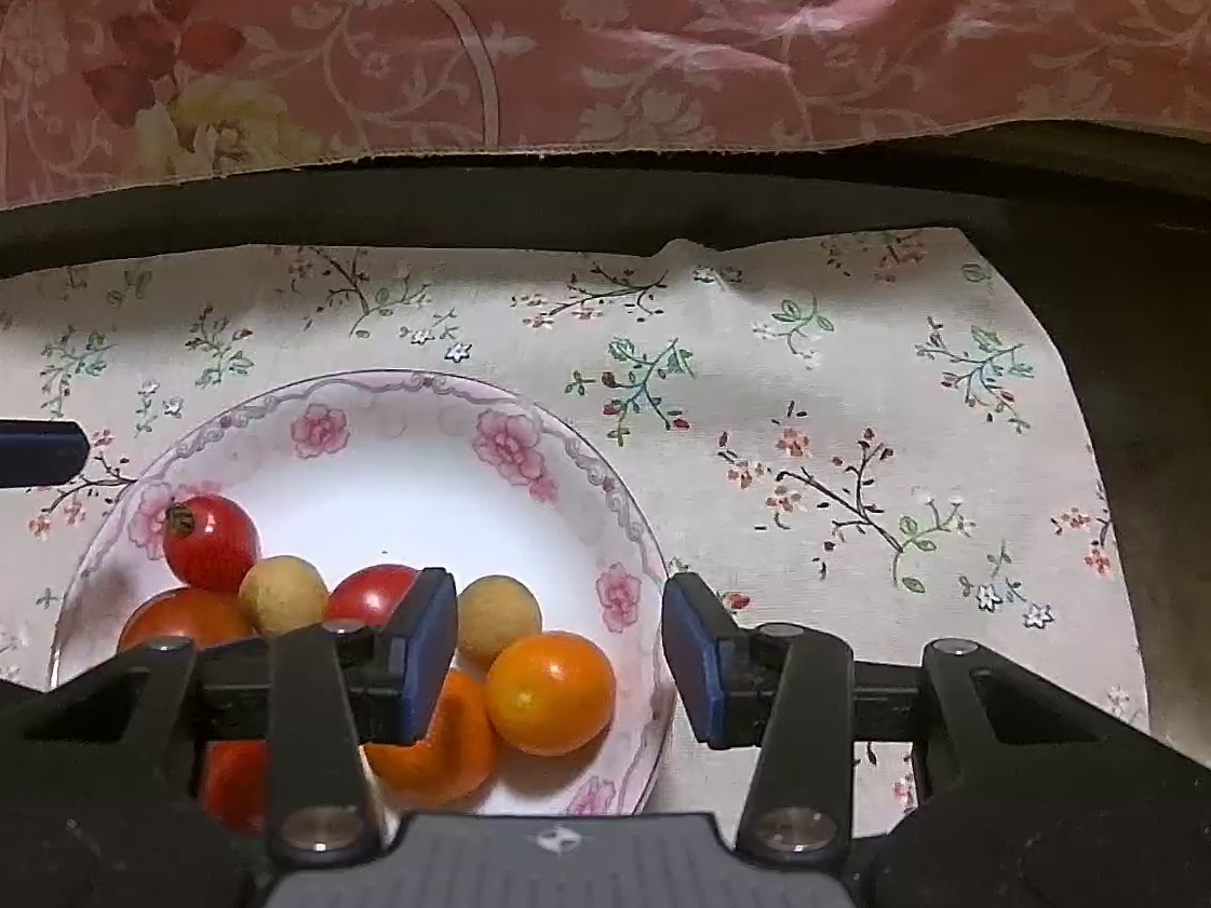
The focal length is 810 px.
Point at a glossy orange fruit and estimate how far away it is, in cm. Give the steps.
Location: (552, 683)
Opposite edges: (485, 693), (615, 693)
Size in the image = 615 - 485 = 130 px
Physical size ≈ 3.1 cm
Depth = focal length · physical size / size in the image = 810 · 3.1 / 130 = 19.3 cm
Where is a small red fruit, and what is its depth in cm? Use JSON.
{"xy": [211, 542], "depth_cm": 21.4}
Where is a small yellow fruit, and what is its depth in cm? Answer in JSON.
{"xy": [282, 596], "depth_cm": 21.2}
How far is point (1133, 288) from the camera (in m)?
0.287
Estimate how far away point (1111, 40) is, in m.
0.213
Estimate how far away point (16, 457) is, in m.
0.173
